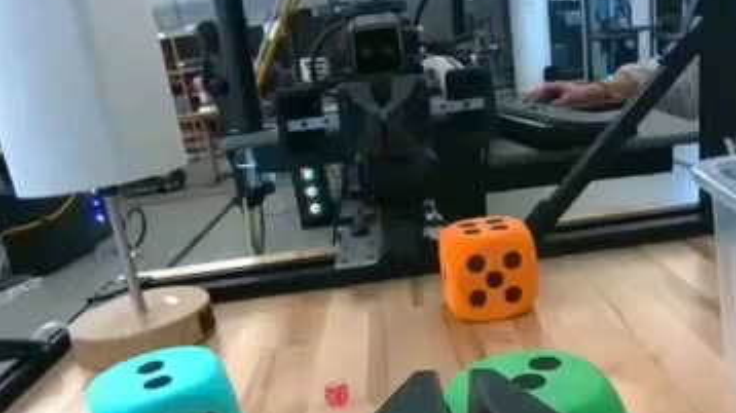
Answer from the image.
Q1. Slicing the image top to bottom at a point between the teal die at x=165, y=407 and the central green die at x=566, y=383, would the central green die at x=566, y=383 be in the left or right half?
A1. right

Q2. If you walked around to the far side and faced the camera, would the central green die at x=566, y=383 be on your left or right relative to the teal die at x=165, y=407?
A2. left

